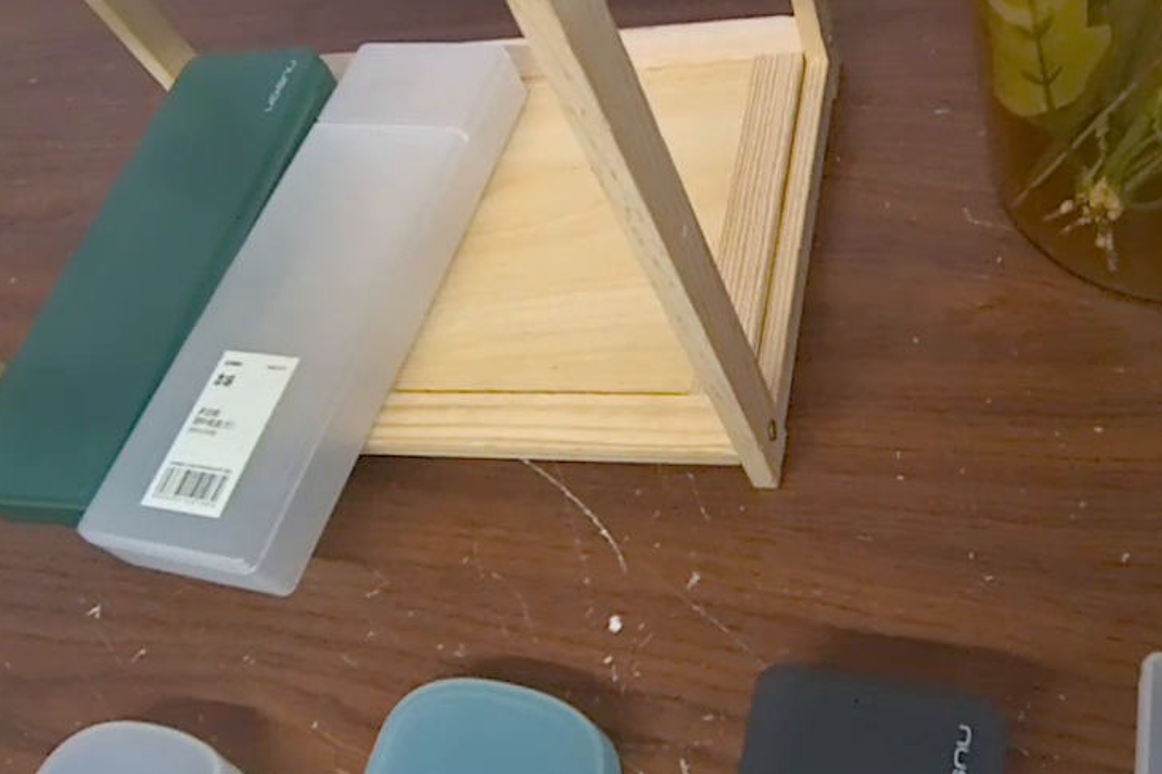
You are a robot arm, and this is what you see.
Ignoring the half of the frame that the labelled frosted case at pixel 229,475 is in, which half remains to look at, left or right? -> Right
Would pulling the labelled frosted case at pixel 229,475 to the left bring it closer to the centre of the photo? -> No
